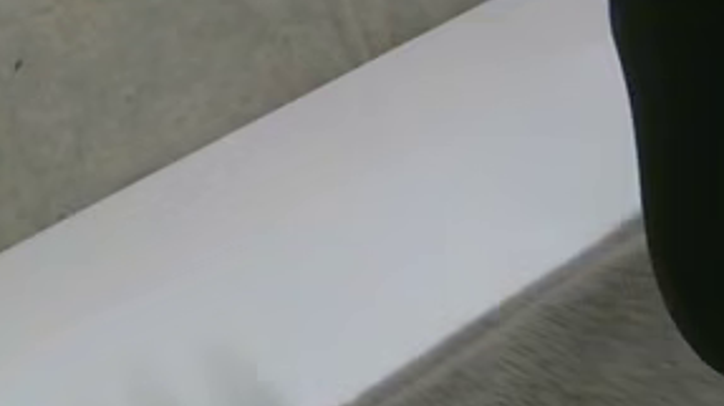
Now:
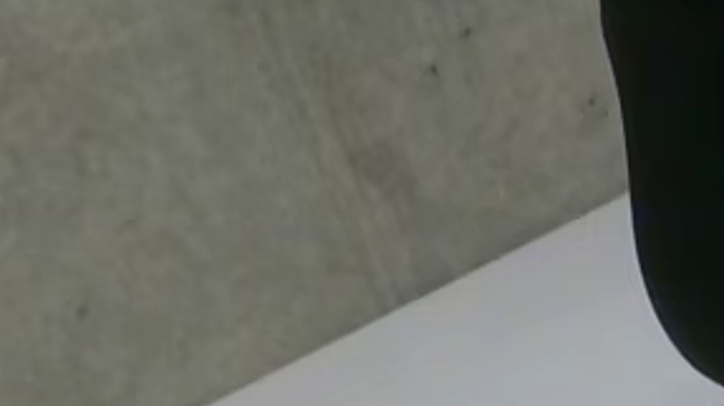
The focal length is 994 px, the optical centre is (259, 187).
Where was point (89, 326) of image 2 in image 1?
[27, 81]
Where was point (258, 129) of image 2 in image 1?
out of view
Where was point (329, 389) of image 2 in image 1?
[300, 144]
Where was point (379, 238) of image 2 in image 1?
out of view
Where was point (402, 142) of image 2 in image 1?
out of view
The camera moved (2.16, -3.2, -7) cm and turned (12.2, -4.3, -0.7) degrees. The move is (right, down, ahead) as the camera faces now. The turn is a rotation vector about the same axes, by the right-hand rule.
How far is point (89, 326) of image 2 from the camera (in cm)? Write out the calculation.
Same point in image 1: (27, 81)
Lens distortion: small
Without the rotation = (27, 81) rotated by (-12.2, 4.3, 0.7) degrees = (105, 291)
Shift in y = 291 − 326 = -35 px
Pixels from centre = 291 − 187 = 104 px
Depth = (focal length × move down − pixels from centre × move ahead) / shift = (994 × (-3.2) − 104 × (-7)) / (-35) = (-3180.8 − (-728)) / (-35) = -2452.8 / (-35) = 70.1 cm
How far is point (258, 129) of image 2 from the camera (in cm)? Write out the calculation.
Same point in image 1: out of view, so can't triangulate
Depth by eye ≈ 71.7 cm
